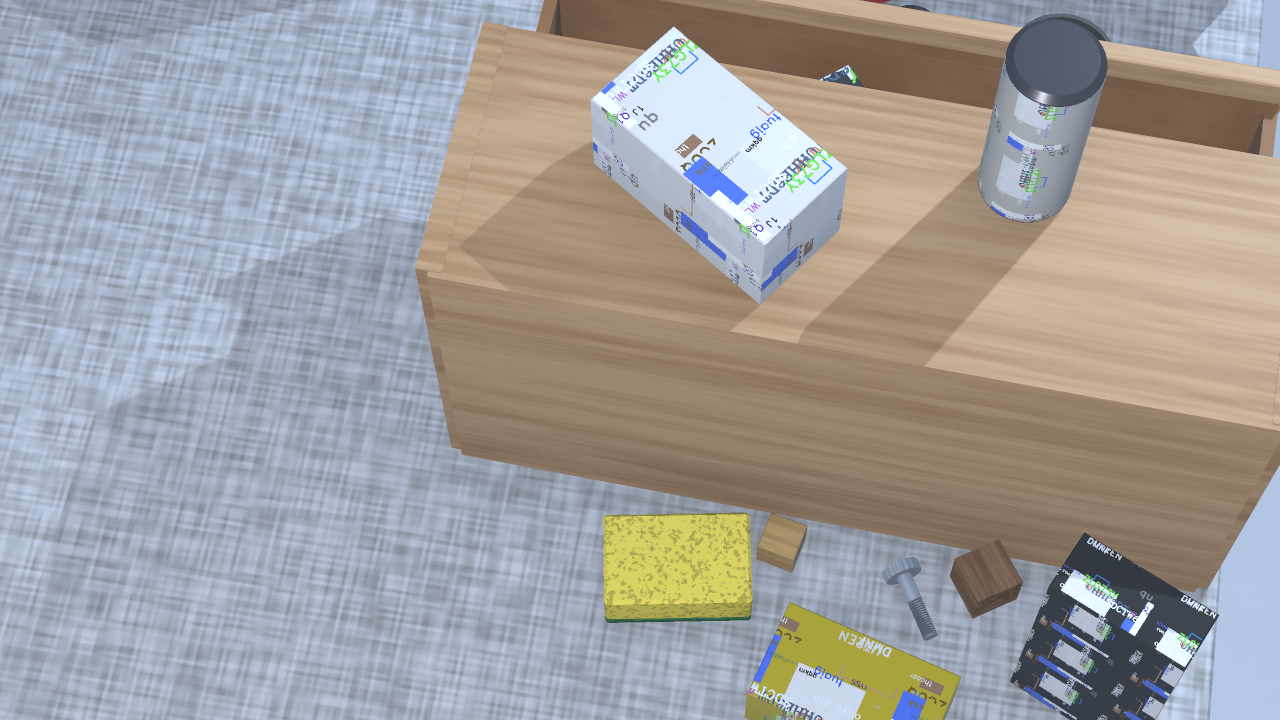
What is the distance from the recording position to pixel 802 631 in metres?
1.493

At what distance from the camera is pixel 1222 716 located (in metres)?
2.318

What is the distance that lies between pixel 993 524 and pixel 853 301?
0.767ft

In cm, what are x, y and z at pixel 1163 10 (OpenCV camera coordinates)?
(37.2, -24.8, 174.0)

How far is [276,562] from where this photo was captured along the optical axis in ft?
5.149

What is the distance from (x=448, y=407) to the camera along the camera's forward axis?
5.060ft

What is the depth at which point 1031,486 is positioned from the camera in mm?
1458

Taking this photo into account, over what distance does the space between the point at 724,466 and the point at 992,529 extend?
17.2 centimetres

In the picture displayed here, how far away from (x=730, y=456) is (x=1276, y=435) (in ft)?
1.123

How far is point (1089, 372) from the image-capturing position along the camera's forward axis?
1340 millimetres

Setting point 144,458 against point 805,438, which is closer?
point 805,438

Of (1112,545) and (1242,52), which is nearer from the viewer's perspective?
(1112,545)

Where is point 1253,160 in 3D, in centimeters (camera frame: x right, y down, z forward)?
(35.0, -11.4, 139.5)

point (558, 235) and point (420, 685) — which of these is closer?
point (558, 235)

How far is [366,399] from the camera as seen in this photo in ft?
5.308

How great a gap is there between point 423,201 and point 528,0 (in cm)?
17.7

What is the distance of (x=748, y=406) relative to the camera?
143.8cm
